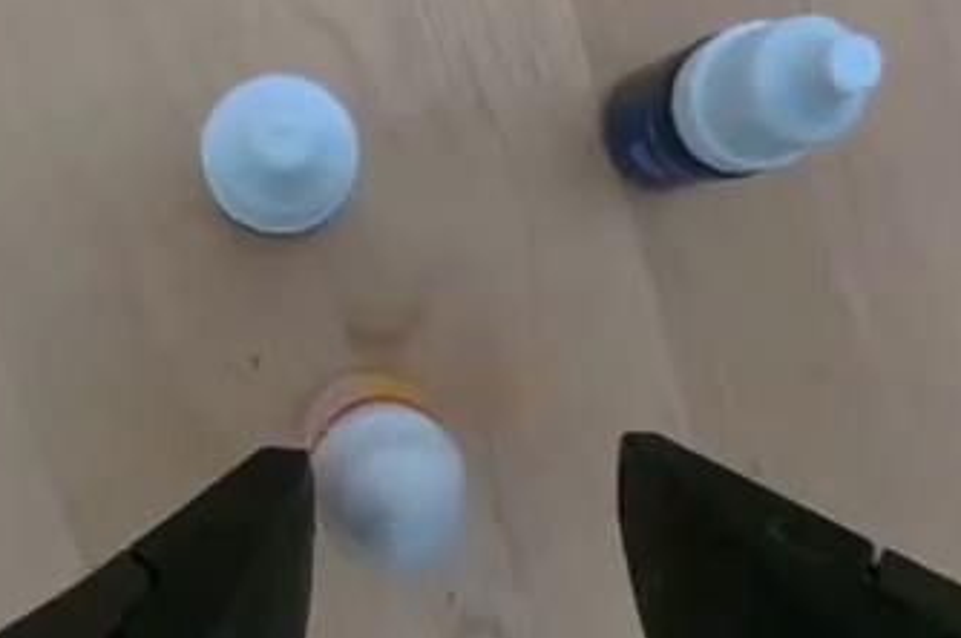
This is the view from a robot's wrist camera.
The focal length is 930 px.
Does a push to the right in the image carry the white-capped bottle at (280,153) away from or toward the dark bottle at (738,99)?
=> toward
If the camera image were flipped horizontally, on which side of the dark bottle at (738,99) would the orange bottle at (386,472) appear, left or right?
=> right
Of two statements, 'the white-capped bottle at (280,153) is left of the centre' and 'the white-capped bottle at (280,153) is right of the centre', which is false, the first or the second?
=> the second
